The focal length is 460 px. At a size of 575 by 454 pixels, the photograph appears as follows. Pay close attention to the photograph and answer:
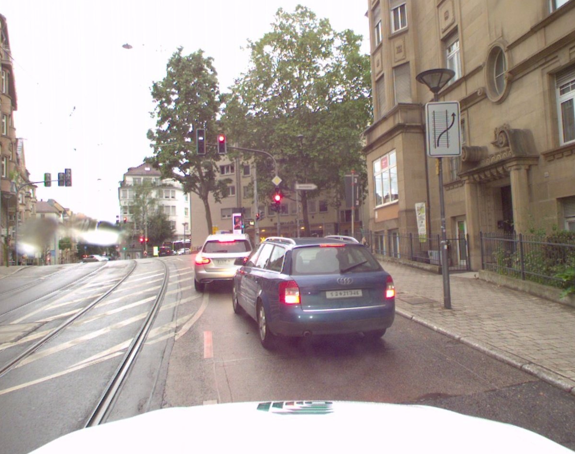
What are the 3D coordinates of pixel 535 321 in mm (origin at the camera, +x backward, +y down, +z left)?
(-6978, 1401, -3739)

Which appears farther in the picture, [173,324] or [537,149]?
[537,149]

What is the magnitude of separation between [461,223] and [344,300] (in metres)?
12.3

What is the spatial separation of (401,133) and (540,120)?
6.54m

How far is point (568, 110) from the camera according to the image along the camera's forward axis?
11788mm

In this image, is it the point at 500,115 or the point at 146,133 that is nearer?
the point at 500,115

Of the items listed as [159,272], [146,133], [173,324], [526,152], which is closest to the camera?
[173,324]

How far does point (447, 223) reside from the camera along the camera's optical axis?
661 inches

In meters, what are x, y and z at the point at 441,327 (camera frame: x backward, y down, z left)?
(-6.88, 1.47, -2.29)

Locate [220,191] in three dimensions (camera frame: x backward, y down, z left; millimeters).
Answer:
(-53598, -4119, 7698)

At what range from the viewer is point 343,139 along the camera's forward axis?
42.8m

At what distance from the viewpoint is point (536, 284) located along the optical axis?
9125 millimetres

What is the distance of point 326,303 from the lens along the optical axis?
5.63 meters

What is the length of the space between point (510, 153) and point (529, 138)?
0.69m

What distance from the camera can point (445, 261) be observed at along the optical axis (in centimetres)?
1642

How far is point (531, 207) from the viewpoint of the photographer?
12.3m

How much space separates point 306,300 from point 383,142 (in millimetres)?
15510

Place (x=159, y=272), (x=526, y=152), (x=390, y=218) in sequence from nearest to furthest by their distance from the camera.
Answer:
1. (x=526, y=152)
2. (x=159, y=272)
3. (x=390, y=218)

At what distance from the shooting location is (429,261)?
17728mm

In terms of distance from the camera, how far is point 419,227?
17407mm

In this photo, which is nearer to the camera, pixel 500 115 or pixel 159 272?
pixel 500 115

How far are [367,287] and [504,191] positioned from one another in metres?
10.4

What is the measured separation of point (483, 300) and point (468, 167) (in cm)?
694
